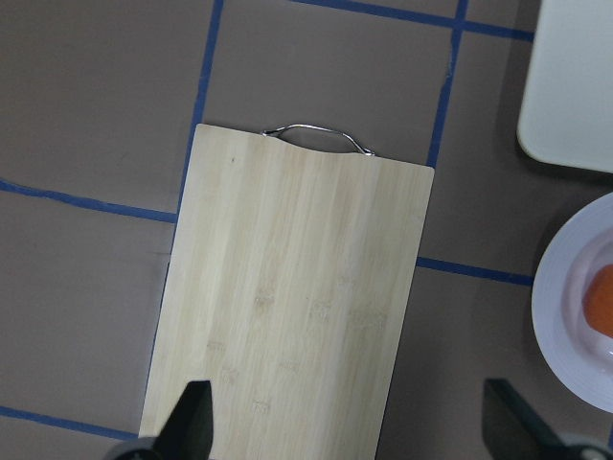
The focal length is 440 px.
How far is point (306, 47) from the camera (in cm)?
44.6
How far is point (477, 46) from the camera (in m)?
0.44
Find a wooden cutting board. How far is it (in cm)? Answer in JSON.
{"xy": [297, 240], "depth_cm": 44.5}
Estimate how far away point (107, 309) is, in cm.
46.5
